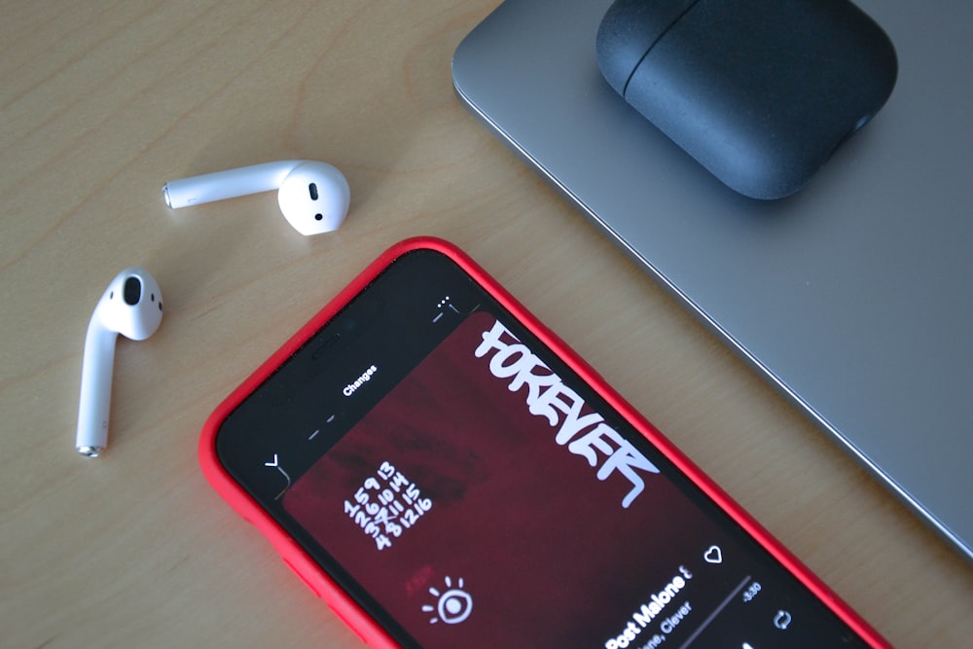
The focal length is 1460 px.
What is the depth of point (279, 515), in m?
0.291
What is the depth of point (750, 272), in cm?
29.4
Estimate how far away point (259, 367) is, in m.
0.301
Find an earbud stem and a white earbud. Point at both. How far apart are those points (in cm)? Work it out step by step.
Earbud stem: at (94, 387), depth: about 30.0 cm
White earbud: at (295, 197), depth: about 30.4 cm
Offset across the image: about 5.7 cm
Depth offset = 30.4 - 30.0 = 0.4 cm
Distance = sqrt(offset across the image^2 + depth offset^2) = sqrt(5.7^2 + 0.4^2) = 5.7 cm
